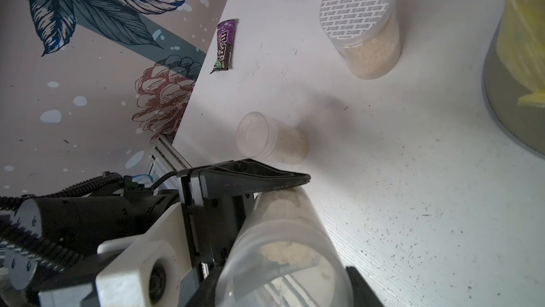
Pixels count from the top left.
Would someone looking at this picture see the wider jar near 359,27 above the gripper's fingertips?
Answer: Yes.
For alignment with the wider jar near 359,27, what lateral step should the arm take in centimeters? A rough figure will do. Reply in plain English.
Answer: Should be 8 cm to the right.
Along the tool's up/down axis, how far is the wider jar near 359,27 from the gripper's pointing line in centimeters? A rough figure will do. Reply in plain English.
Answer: 10 cm up in the wrist view.
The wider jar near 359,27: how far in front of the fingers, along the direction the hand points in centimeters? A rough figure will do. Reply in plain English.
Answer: I'd say 21 cm.
